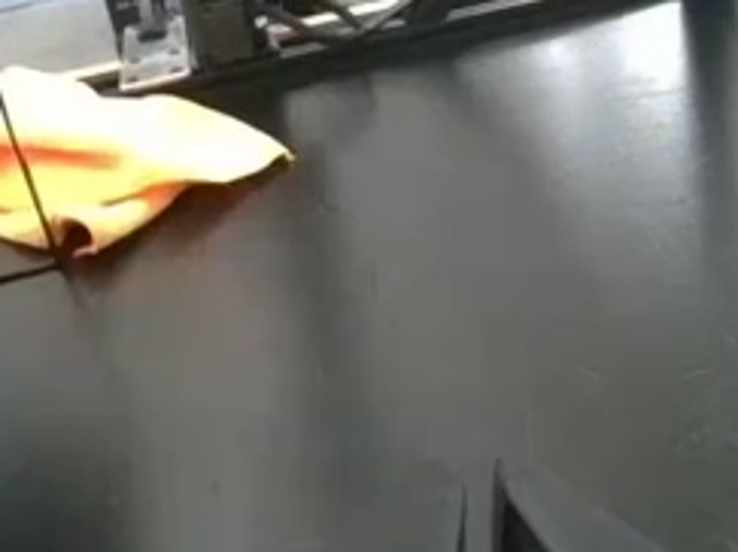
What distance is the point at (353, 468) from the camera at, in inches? 12.7
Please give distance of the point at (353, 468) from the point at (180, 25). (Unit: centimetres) 54.7
